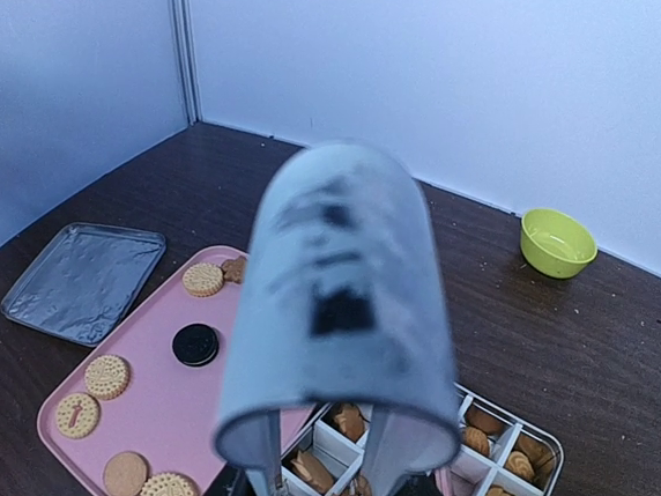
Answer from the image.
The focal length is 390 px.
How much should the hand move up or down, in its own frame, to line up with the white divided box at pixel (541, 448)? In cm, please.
I'd say 15.9 cm down.

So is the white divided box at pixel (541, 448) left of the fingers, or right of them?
Should be right.

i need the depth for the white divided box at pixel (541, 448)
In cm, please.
It's 25.9 cm away.

